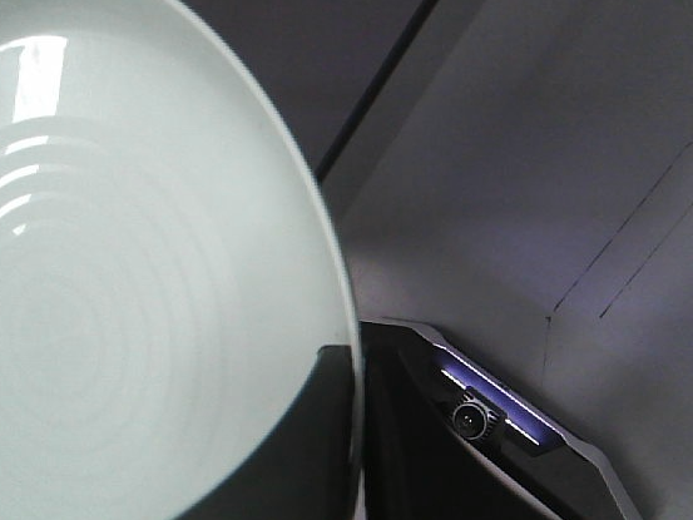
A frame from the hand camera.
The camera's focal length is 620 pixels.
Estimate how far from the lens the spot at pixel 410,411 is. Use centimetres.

9.0 cm.

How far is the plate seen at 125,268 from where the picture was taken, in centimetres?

15.6 cm.

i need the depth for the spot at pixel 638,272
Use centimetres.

99.5 cm.

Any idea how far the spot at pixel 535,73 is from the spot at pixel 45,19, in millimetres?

1018 mm.

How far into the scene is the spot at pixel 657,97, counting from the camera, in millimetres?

989 mm.

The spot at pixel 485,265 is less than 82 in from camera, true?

Yes.

